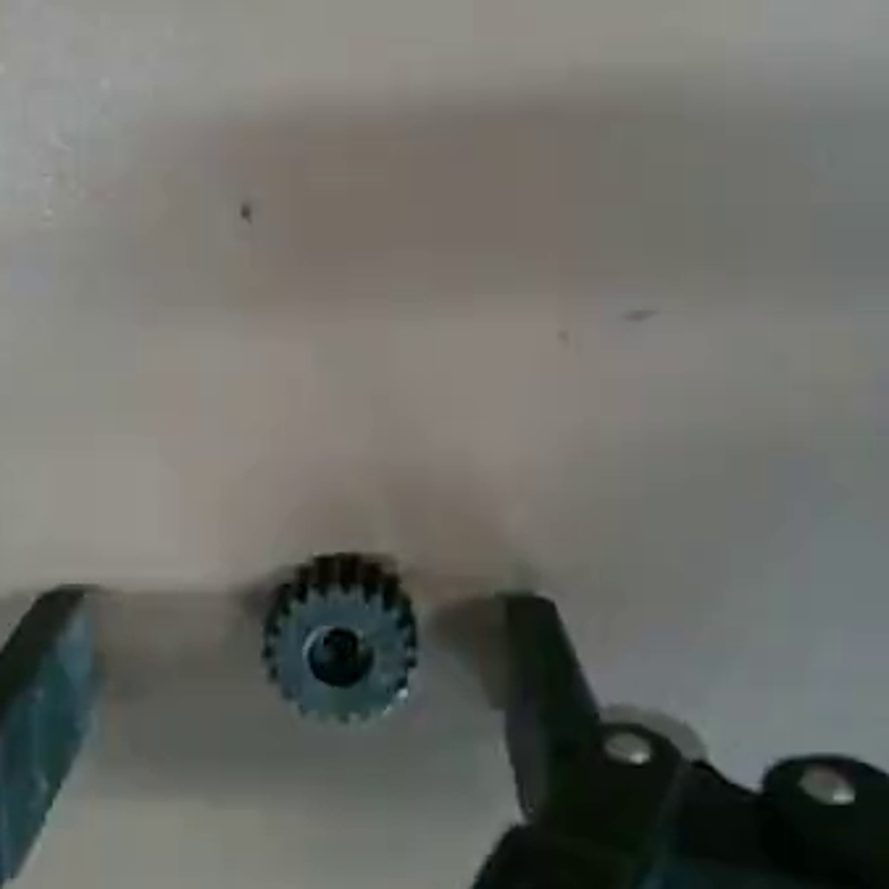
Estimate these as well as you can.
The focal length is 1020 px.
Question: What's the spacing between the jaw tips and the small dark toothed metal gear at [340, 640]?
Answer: 12 mm

